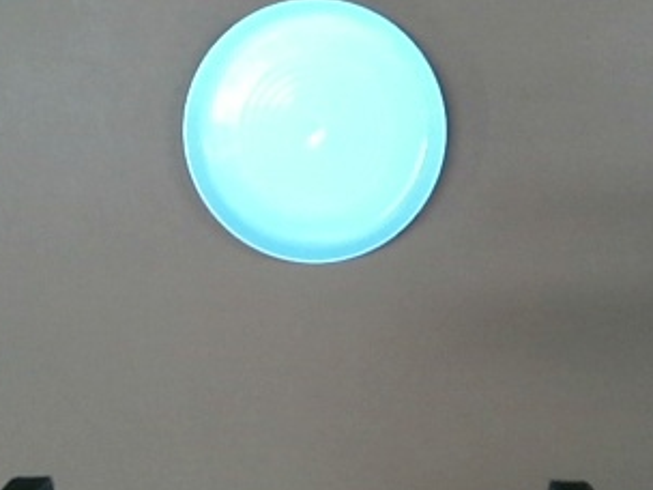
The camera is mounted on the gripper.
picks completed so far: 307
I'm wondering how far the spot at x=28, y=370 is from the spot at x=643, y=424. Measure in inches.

Roughly 18.3in.

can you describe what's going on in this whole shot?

a round, light blue plate sits on a plain grey-brown surface, near the top of the view. it's shiny and brightly lit, with some glare on it. two dark gripper tips just poke in at the bottom edge.

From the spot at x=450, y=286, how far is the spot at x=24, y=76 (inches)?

About 13.7in, straight-line.

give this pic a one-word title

plate

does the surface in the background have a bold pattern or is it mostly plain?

mostly plain

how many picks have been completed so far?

307 picks

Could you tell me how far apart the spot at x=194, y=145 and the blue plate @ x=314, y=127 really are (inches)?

3.4in

